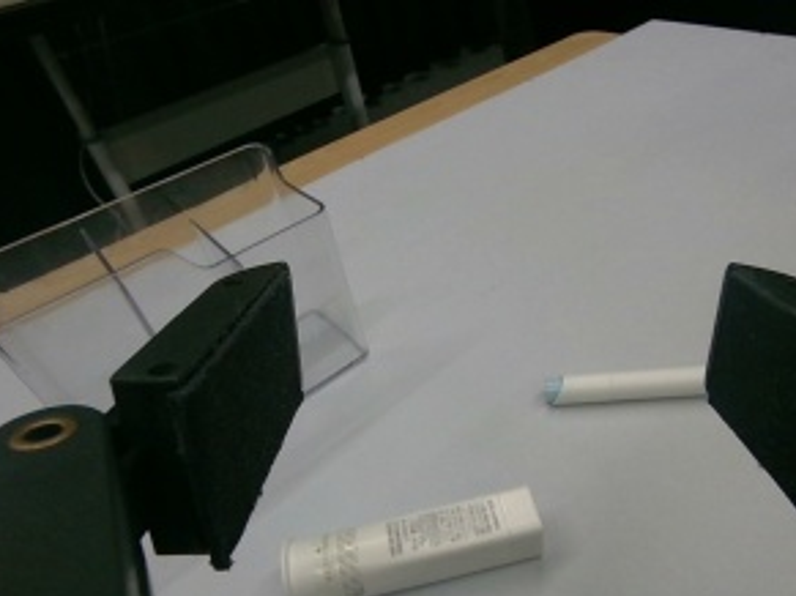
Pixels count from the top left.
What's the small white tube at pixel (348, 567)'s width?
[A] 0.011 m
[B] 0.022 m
[B]
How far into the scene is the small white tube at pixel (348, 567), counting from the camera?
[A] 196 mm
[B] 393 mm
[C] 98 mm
[A]
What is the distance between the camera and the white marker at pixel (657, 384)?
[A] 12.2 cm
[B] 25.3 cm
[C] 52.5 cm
[B]
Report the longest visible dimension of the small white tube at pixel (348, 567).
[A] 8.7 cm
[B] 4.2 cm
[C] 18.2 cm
[A]
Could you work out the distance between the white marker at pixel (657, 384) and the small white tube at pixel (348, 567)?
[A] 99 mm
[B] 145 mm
[B]
